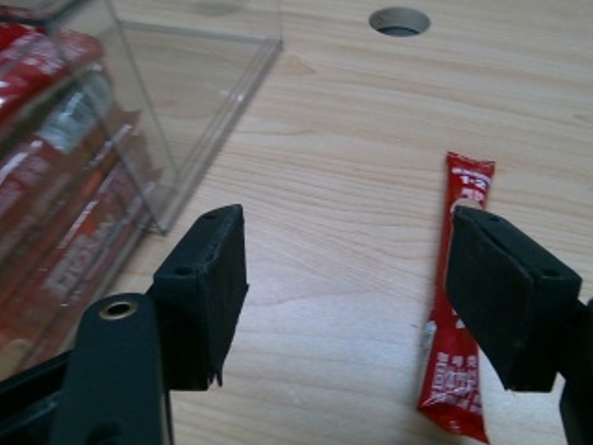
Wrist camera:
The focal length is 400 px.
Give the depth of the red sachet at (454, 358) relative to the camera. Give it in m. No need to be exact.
Approx. 0.14 m.
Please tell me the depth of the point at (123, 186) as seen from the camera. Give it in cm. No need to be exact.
Approx. 18 cm.
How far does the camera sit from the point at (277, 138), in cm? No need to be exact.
Approx. 24 cm.
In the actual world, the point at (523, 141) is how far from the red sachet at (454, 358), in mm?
Approx. 154 mm.
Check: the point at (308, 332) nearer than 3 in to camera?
No.
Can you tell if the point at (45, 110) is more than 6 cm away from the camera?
Yes.
